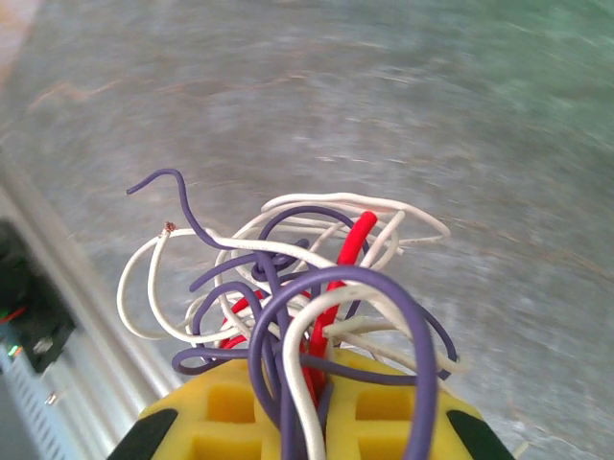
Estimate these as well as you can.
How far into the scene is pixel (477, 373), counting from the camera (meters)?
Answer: Roughly 0.190 m.
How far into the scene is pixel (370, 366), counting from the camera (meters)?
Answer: Roughly 0.080 m.
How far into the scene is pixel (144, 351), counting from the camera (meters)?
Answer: Roughly 0.301 m.
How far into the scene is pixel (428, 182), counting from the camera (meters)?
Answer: Roughly 0.216 m.
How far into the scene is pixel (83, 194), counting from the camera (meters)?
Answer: Roughly 0.378 m.
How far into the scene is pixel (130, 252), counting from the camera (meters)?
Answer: Roughly 0.329 m.
